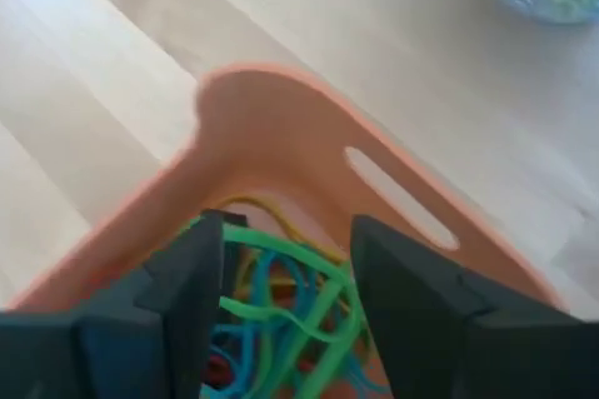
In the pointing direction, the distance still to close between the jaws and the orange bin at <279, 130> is 6 centimetres.
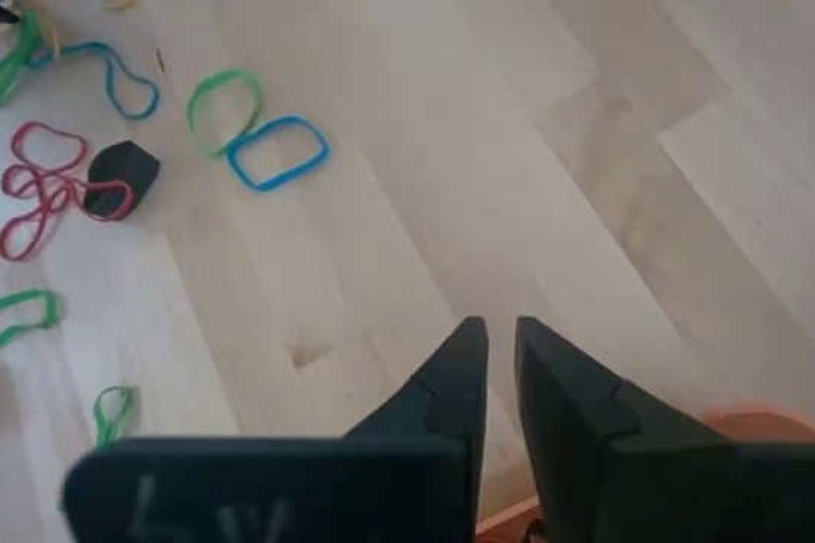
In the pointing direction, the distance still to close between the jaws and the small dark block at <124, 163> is 22 centimetres.
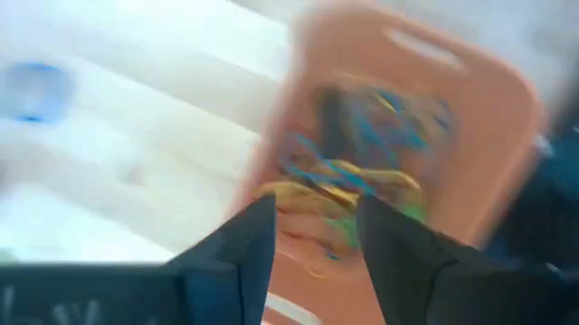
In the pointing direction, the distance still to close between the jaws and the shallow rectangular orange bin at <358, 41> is 12 centimetres.
